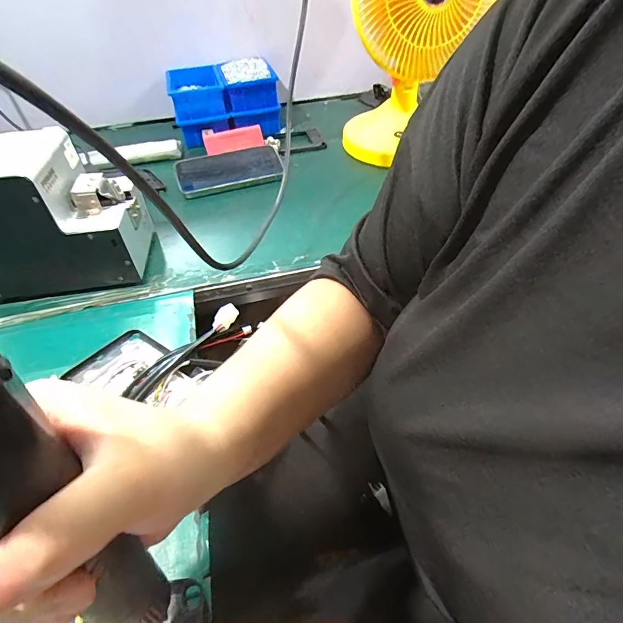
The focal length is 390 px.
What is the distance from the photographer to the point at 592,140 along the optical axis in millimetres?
163

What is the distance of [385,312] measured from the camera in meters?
0.305

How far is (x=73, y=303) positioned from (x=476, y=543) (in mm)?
451

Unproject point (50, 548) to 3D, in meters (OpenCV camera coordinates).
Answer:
(-0.077, 0.070, 0.114)

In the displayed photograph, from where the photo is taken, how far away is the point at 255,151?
0.661 m

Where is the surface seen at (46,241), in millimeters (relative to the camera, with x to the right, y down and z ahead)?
(-297, -79, 437)

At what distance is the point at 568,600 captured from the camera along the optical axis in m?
0.177

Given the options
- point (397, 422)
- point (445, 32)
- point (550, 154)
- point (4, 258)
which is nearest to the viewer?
point (550, 154)

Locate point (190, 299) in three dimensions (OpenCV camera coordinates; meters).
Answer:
(-0.139, -0.014, 0.446)

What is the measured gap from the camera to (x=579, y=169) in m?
0.166

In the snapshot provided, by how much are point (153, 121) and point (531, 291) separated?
92.8cm

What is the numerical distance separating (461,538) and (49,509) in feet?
0.679

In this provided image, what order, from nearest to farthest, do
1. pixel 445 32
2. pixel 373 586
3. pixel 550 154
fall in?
pixel 550 154 < pixel 373 586 < pixel 445 32

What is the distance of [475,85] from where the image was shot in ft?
0.676

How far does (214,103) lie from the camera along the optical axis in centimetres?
71.7

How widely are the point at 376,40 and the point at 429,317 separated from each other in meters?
0.489

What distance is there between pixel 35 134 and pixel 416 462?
21.07 inches

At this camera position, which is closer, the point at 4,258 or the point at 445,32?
the point at 4,258

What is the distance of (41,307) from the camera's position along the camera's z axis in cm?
44.2

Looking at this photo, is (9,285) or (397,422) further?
(9,285)

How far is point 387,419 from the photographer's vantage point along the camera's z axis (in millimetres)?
264

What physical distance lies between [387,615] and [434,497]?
0.518 feet

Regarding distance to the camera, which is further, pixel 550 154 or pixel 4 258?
pixel 4 258
